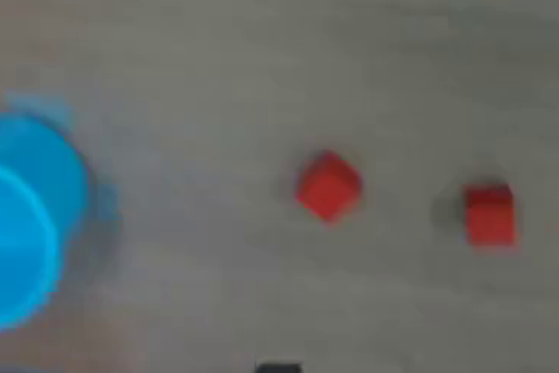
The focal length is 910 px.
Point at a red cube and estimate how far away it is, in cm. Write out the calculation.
Pixel: (331, 185)
Endpoints: (308, 207), (349, 166)
Span in the image = √((349 − 308)² + (207 − 166)²) = 58 px
Real span ≈ 3.2 cm
Depth = focal length × real span ÷ span in the image = 910 × 3.2 ÷ 58 = 50.2 cm
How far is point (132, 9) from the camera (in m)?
0.480
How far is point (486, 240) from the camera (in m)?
0.493
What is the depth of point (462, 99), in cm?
49.5
